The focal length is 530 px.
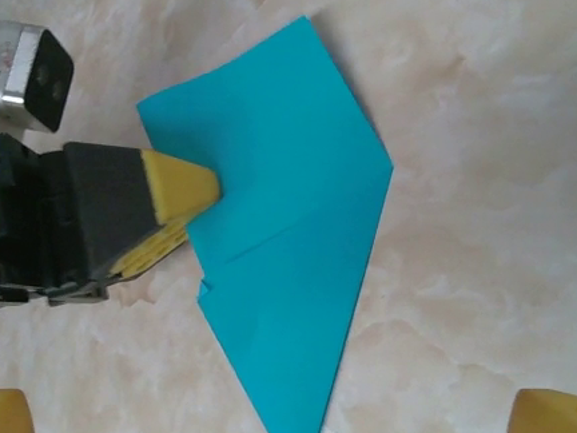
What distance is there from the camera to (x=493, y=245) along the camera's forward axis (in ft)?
0.607

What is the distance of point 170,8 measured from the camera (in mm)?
381

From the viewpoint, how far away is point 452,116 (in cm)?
20.7

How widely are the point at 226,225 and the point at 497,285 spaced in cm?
11.8

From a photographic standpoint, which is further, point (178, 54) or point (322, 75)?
point (178, 54)

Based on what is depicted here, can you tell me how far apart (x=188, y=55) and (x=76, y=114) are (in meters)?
0.156

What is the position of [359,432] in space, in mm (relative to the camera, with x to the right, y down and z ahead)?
(27, 83, 201)

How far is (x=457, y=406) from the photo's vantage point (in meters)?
0.180

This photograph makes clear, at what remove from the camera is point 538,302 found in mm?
171

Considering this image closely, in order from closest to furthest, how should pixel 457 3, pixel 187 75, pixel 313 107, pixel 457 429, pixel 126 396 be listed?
pixel 457 429
pixel 457 3
pixel 313 107
pixel 126 396
pixel 187 75

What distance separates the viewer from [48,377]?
374 mm

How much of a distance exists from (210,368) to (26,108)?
15.3cm

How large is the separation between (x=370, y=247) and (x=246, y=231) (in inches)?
2.22

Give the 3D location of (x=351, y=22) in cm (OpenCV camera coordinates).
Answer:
(3.0, -9.4, 25.5)

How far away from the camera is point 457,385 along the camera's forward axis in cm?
18.2

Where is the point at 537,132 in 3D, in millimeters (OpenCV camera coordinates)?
(86, -29, 184)

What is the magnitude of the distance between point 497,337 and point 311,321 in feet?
0.243

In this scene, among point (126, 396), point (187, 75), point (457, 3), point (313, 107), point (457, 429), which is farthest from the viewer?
point (187, 75)

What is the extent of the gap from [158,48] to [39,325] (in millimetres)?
232

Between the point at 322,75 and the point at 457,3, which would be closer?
the point at 457,3

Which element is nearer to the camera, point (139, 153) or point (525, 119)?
point (525, 119)

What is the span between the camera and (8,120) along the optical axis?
0.247m

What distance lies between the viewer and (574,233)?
16.9cm
